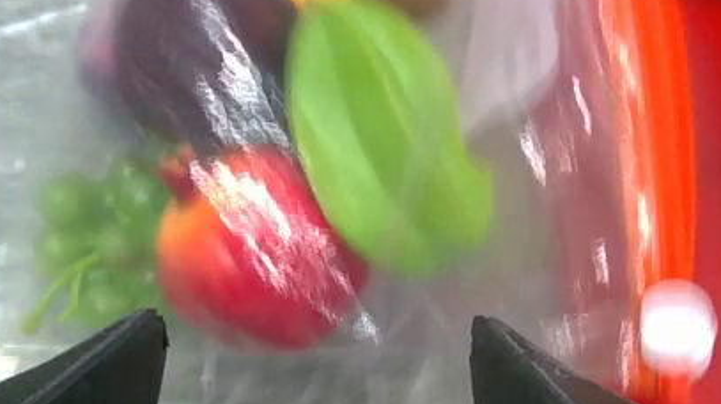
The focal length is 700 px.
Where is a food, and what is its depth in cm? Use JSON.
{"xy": [254, 268], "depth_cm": 21.7}
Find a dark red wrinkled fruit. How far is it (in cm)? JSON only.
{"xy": [202, 25], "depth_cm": 22.6}
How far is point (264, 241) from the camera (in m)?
0.217
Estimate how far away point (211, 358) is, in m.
0.302
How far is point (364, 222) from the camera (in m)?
0.217
